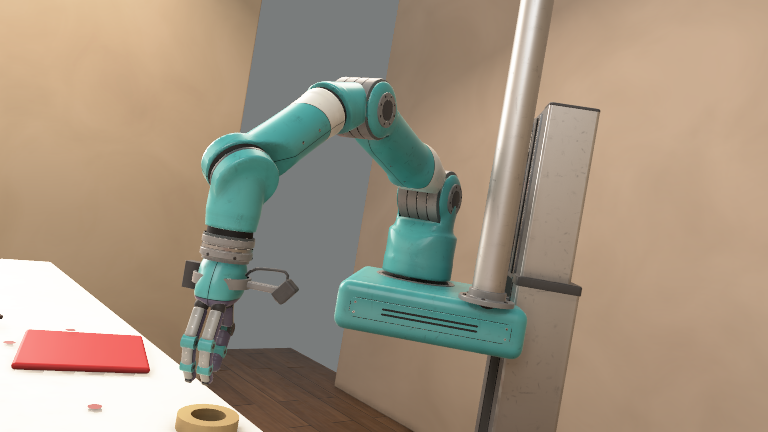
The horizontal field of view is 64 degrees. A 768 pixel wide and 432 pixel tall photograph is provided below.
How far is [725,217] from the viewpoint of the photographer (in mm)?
1936

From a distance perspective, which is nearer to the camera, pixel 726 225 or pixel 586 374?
pixel 726 225

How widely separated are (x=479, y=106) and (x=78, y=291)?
1948 mm

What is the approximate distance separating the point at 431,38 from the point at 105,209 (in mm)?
1734

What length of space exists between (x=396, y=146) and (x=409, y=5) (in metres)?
2.527

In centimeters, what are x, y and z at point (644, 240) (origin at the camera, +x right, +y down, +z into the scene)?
(90.5, 8.5, 212.6)

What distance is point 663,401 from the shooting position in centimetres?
201.2

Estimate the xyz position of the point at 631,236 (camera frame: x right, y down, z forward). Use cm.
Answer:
(87.5, 7.2, 216.4)

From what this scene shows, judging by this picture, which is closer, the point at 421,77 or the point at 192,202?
the point at 192,202

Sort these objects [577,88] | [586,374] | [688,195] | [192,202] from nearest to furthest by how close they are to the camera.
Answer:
1. [688,195]
2. [586,374]
3. [577,88]
4. [192,202]

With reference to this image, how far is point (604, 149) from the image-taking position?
2.285 meters

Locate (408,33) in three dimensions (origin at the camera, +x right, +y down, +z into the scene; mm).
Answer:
(129, -964, 3235)

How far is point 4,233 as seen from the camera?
7.582 ft

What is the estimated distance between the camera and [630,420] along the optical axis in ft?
6.848

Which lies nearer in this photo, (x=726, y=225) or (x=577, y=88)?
(x=726, y=225)

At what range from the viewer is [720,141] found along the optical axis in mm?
1975

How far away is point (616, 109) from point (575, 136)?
138.9cm

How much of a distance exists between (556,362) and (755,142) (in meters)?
1.329

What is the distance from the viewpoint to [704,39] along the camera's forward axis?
2053mm

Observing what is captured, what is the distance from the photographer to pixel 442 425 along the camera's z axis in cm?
272.5

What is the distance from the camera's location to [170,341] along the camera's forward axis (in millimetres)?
2771

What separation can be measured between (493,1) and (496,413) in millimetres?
2237

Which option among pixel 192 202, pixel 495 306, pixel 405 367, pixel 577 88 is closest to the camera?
pixel 495 306
